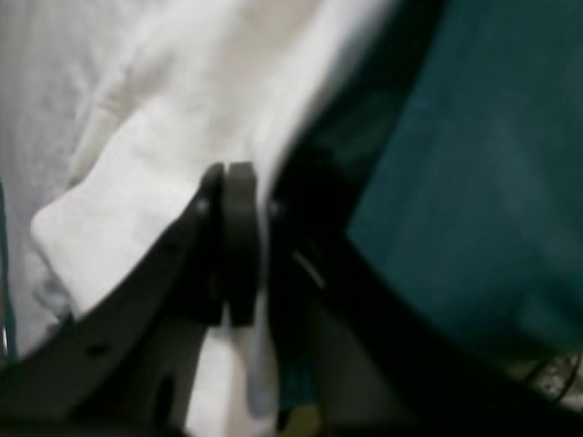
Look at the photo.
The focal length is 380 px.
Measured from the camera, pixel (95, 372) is 50 millimeters away.
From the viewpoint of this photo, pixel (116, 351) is 54 millimeters away.
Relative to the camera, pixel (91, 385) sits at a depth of 47 millimeters.
